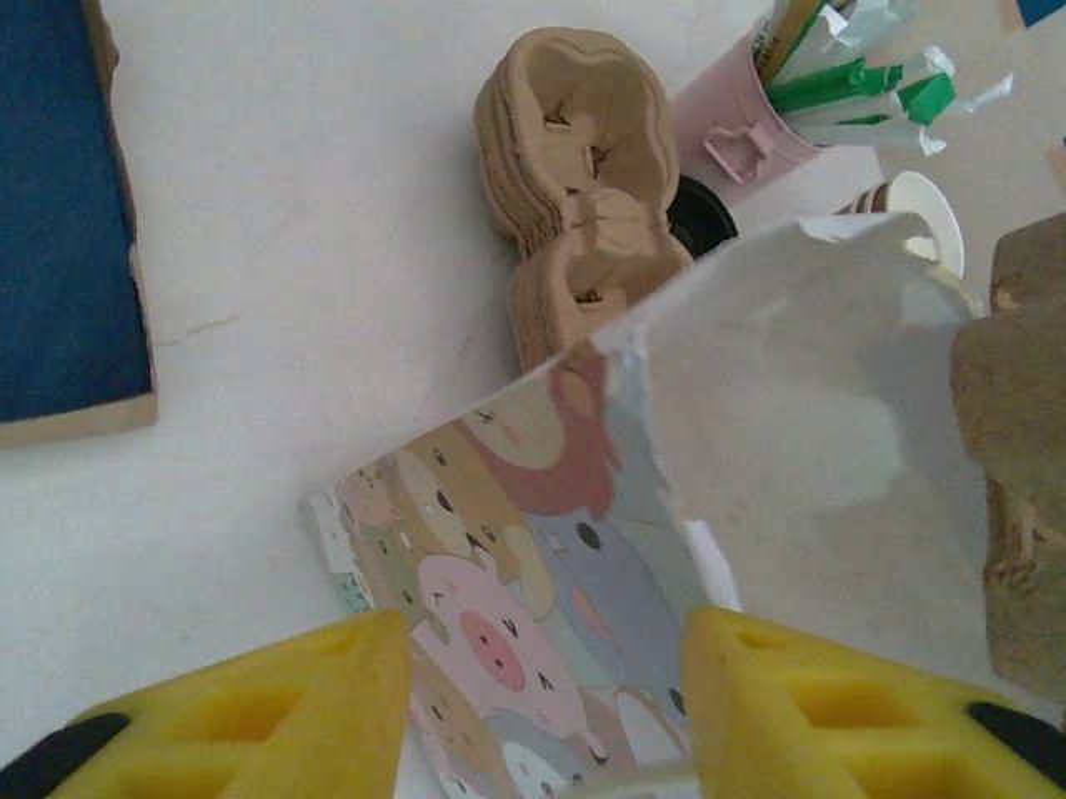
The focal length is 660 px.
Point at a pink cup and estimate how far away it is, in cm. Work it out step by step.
Pixel: (735, 142)
Edge pixels: (698, 77), (765, 184)
Apparent span = √((765 - 698)² + (184 - 77)²) = 126 px
True span ≈ 8.3 cm
Distance from the camera = focal length · true span / apparent span = 660 · 8.3 / 126 = 43.5 cm
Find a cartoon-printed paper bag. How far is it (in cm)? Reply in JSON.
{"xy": [527, 536], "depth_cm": 15.8}
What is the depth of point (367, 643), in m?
0.079
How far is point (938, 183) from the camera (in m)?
0.685
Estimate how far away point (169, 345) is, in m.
0.300
